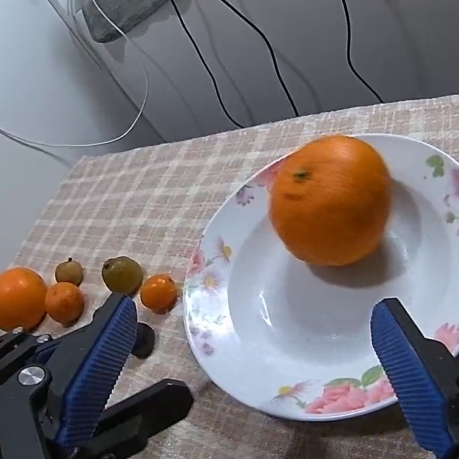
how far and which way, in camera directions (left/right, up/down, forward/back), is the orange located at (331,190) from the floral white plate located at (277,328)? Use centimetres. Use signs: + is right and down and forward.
+2.1, -7.7, -4.2
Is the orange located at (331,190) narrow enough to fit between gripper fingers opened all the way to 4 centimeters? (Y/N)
N.
